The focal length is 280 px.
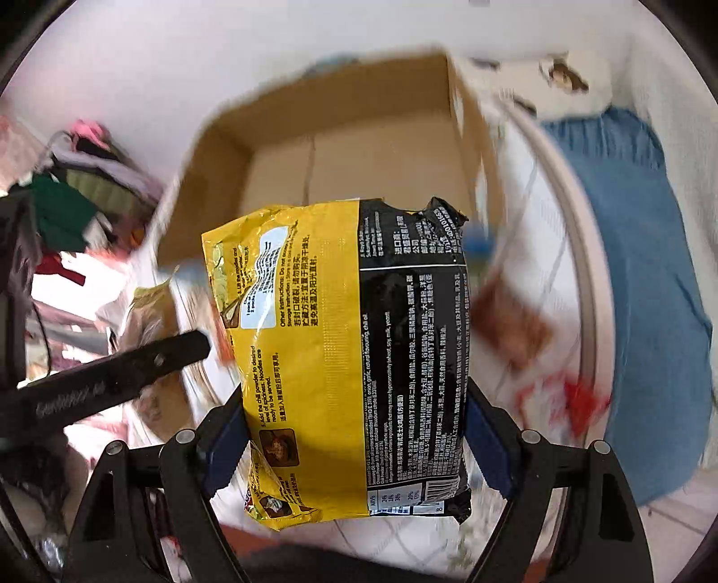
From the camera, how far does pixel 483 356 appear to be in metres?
0.232

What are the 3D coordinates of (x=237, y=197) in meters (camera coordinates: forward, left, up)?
(0.341, 0.163, 0.144)

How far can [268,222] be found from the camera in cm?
9.7

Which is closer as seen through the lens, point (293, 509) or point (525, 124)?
point (293, 509)

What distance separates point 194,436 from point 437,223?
0.105m

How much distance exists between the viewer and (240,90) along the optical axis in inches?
38.57

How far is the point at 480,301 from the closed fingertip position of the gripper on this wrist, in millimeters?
167

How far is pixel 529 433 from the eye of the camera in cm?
6.5

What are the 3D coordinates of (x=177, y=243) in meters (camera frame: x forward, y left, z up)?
(0.258, 0.197, 0.065)

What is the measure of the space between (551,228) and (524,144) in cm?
13.5

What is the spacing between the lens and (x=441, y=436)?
86 mm

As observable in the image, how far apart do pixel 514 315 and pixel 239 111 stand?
1.423ft

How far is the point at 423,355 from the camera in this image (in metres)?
0.084

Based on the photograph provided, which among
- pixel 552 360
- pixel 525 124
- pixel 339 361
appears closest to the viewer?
pixel 339 361

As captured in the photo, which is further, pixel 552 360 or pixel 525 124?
pixel 525 124

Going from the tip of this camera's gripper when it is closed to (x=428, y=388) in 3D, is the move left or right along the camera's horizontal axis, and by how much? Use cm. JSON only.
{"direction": "right", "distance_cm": 2.3}

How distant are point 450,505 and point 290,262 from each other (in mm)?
121

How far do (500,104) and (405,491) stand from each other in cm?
50.3

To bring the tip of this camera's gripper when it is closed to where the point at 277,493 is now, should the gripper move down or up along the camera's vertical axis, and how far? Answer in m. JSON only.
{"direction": "down", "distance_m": 0.041}

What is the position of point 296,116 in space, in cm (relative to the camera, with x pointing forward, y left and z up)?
(32.4, 8.2, 26.1)

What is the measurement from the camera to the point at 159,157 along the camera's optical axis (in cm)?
132.1

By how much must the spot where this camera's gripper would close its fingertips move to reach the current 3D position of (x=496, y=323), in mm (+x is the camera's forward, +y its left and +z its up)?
(105, -130, 17)

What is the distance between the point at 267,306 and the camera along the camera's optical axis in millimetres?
86

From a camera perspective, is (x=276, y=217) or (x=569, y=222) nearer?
(x=276, y=217)

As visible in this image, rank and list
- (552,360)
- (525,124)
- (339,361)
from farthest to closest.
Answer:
(525,124)
(552,360)
(339,361)

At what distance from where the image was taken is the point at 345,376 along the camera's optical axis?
8.5 centimetres
